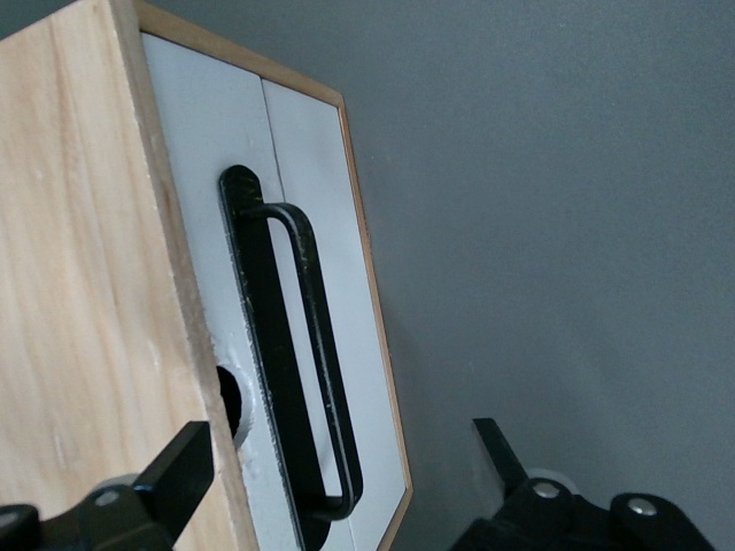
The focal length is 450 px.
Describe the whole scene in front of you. A white panel edged in wood carries a black pull handle and has a round dark hole beside it, partly hidden by a light wooden board on the left. A plain grey surface fills the right side. Your two black gripper fingers reach in from the bottom corners.
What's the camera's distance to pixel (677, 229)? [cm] 29.0
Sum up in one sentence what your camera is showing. A black bar handle is mounted on a white panel with wooden edging, next to a light wooden board, with the black gripper fingers visible at the bottom.
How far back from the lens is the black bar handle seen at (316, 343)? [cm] 21.4
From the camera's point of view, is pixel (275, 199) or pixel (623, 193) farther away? pixel (623, 193)
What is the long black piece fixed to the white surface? A bar handle
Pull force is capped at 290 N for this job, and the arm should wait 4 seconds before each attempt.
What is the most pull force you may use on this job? 290 N
